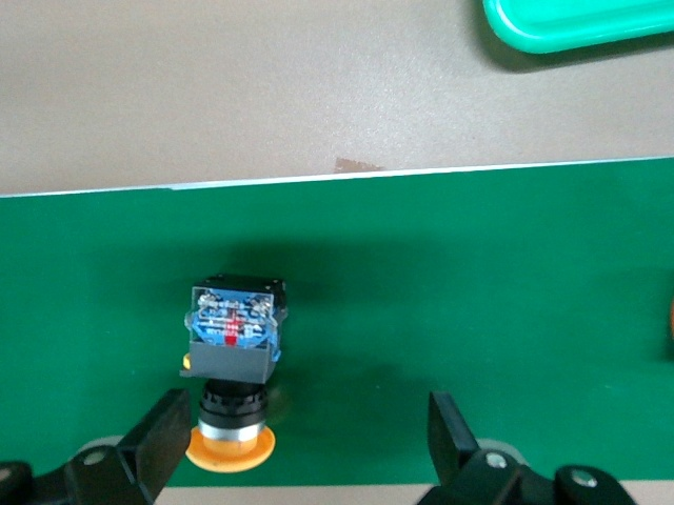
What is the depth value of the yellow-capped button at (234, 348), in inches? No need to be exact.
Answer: Somewhere near 6 in.
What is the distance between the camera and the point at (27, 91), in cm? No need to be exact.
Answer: 25 cm from the camera.
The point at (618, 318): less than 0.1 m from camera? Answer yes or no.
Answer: No.
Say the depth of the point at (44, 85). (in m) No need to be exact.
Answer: 0.25 m from the camera.
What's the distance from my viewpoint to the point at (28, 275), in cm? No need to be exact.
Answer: Its depth is about 19 cm.
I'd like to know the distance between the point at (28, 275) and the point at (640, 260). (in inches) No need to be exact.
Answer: I'd say 11 in.
